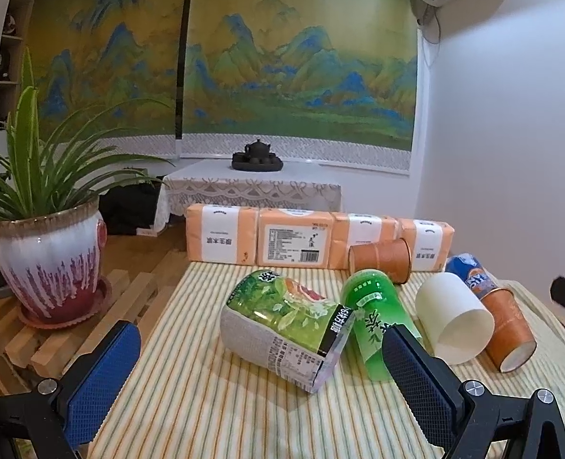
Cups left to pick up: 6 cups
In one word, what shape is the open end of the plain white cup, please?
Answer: Round
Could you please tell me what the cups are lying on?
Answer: A striped cloth
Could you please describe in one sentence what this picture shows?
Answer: Several cups lie on their sides on a striped cloth in front of a row of orange-pink packages, with a potted plant to the left and a landscape painting in the background.
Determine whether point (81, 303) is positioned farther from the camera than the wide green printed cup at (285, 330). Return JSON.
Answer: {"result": true}
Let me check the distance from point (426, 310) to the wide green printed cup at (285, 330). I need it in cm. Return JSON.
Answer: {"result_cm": 18.5}
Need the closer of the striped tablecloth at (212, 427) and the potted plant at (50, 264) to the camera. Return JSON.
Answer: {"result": "striped tablecloth"}
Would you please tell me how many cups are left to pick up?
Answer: 6 cups
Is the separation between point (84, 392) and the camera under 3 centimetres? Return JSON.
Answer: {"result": false}
